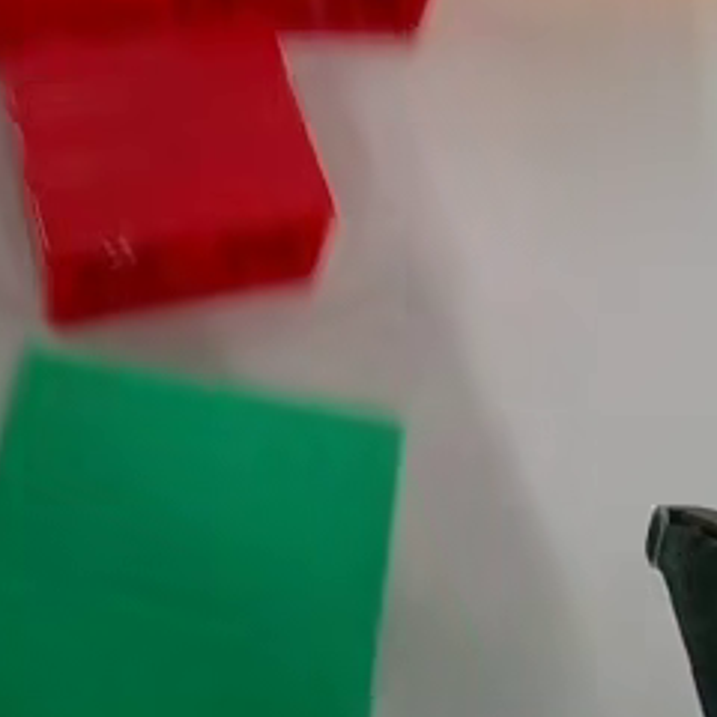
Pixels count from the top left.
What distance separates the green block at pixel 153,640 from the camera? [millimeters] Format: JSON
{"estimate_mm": 101}
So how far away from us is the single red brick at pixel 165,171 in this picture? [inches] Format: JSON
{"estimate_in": 5.5}
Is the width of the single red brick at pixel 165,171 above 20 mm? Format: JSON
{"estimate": true}
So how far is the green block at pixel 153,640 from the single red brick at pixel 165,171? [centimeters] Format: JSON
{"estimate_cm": 6.2}
